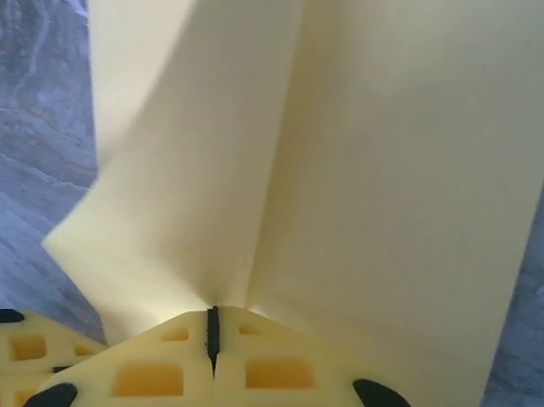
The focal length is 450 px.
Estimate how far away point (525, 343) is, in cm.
7.1
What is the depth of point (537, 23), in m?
0.062
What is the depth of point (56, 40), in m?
0.124
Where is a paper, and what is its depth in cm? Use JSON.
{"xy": [428, 76], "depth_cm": 7.1}
